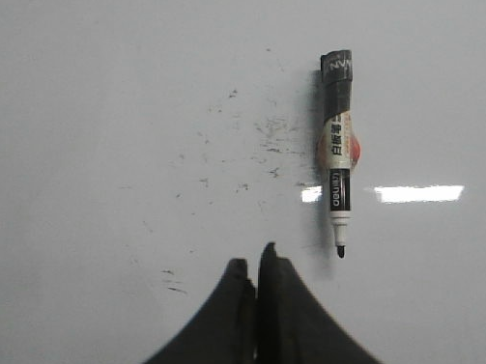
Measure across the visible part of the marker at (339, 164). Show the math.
Real size: about 13.7 cm
Edges: (339, 50), (339, 256)
Size in pixels = 256 - 50 = 206 px
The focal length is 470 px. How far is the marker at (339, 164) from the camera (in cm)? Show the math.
Depth = focal length * real size / size in pixels = 470 * 13.7 / 206 = 31.3 cm
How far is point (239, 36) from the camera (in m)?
0.348
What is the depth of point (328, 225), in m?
0.338
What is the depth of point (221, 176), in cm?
33.9
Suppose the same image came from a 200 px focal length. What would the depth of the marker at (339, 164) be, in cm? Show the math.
Depth = focal length * real size / size in pixels = 200 * 13.7 / 206 = 13.3 cm
